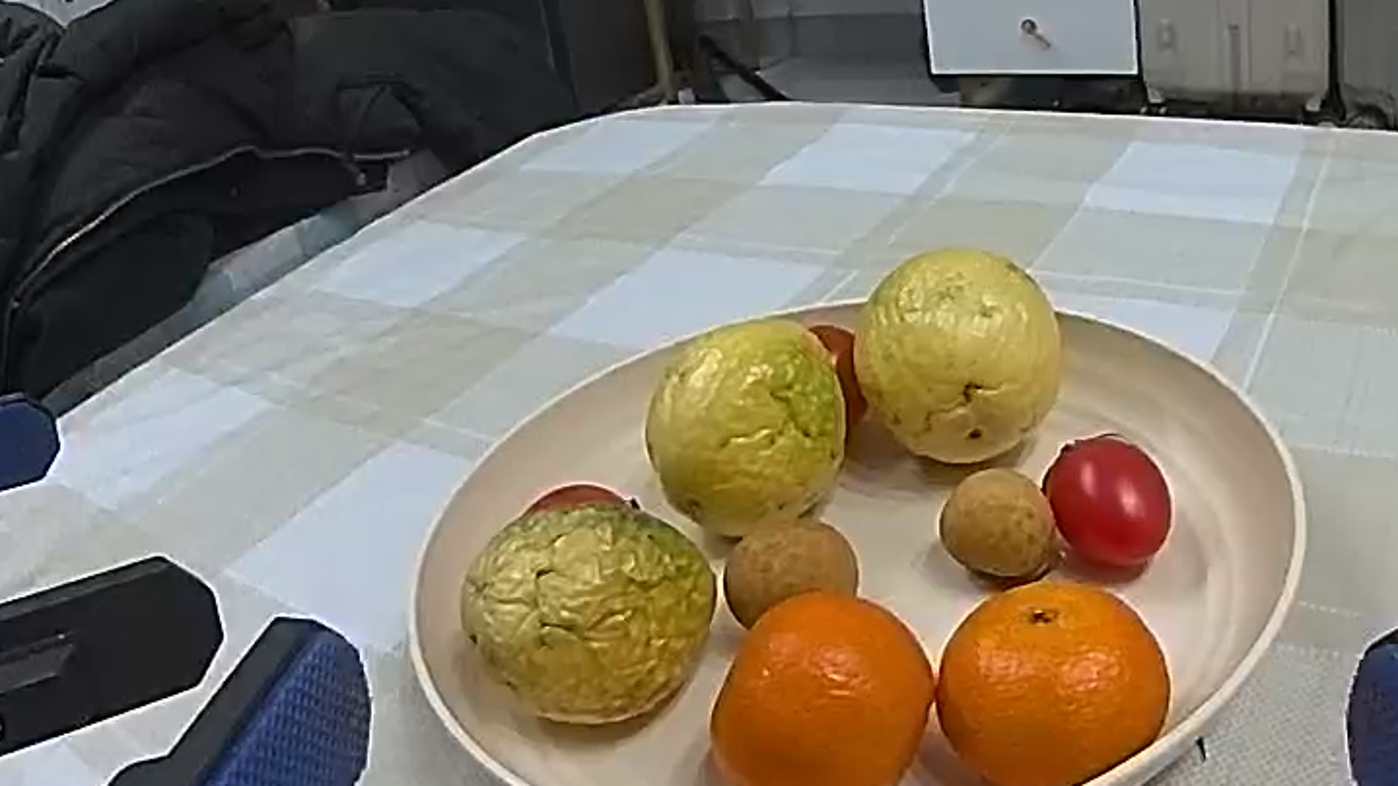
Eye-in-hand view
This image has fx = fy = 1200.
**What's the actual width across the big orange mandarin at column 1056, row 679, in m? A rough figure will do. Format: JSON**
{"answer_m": 0.04}

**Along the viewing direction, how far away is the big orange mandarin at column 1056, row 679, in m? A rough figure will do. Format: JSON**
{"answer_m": 0.21}

